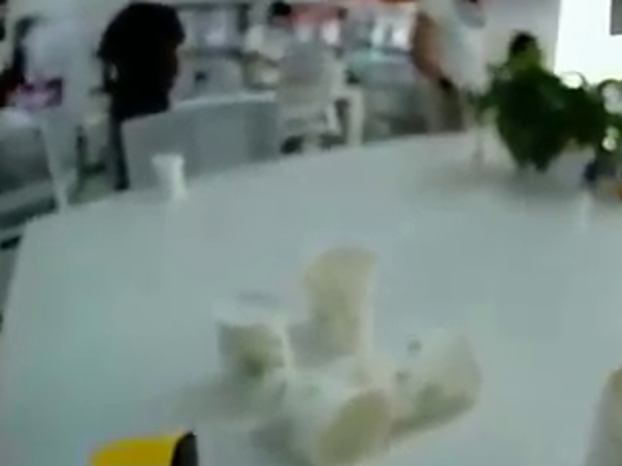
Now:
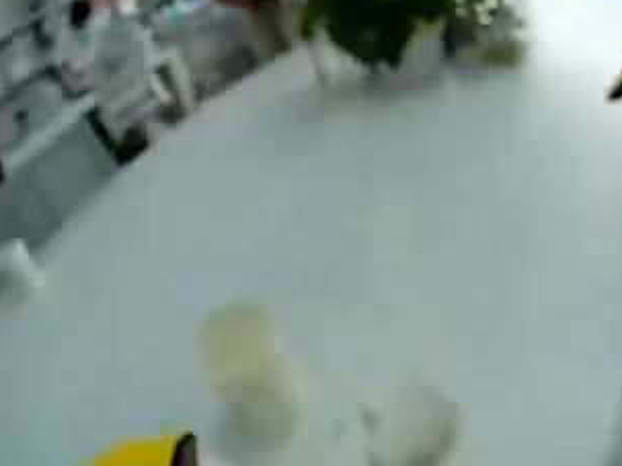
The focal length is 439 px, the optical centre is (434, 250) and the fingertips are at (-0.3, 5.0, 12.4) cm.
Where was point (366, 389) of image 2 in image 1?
[421, 332]
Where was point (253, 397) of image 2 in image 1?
[336, 310]
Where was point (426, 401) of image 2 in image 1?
[461, 352]
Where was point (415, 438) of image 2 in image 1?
[441, 372]
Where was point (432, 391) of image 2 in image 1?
[468, 348]
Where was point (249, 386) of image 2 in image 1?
[337, 299]
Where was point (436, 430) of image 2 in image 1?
[458, 379]
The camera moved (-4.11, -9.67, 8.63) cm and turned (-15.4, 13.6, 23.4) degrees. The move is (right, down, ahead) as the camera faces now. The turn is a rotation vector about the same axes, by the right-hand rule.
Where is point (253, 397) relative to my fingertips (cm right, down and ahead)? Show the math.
Same point in image 1: (336, 310)
Lens distortion: too large to triangulate
Depth by eye ≈ 27.6 cm
Right of the camera ≈ -12.7 cm
Down from the camera ≈ 10.3 cm
Offset = (right, down, depth) - fingertips = (-12.7, 10.3, 27.6) - (-0.3, 5.0, 12.4) = (-12.4, 5.3, 15.2) cm
Between the fingers? no
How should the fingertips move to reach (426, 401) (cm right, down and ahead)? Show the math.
Same point in image 1: (461, 352)
Lens distortion: small
Without the rotation = (461, 352) rotated by (15.4, -13.6, -23.4) degrees = (373, 237)
Disparity in y = 237 - 401 = -164 px
Pixels from centre = 237 - 250 = -13 px
Depth = (focal length * move down - pixels from centre * move ahead) / disparity = (439 * (-9.67) - (-13) * 8.63) / (-164) = (-4245.13 - (-112.19)) / (-164) = -4132.94 / (-164) = 25.2 cm
Right of the camera ≈ -0.5 cm
Down from the camera ≈ 9.0 cm
Offset = (right, down, depth) - fingertips = (-0.5, 9.0, 25.2) - (-0.3, 5.0, 12.4) = (-0.2, 4.0, 12.8) cm
Between the fingers? no
